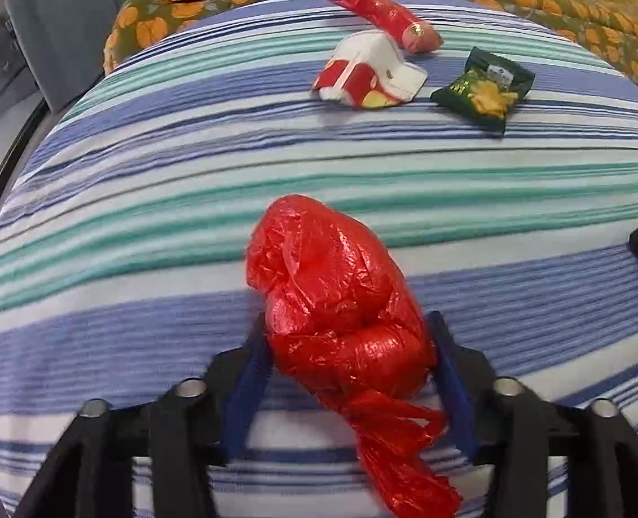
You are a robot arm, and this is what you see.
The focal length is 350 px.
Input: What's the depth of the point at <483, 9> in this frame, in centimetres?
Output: Approx. 32.1 cm
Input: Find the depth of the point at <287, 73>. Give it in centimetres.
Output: Approx. 23.8 cm
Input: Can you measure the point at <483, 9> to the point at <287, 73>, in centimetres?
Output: Approx. 30.3 cm
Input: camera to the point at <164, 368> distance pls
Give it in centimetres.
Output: Approx. 13.3 cm
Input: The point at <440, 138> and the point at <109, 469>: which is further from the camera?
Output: The point at <440, 138>
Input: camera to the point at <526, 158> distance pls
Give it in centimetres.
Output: Approx. 17.8 cm
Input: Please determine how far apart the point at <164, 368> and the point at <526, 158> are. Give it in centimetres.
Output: Approx. 22.6 cm
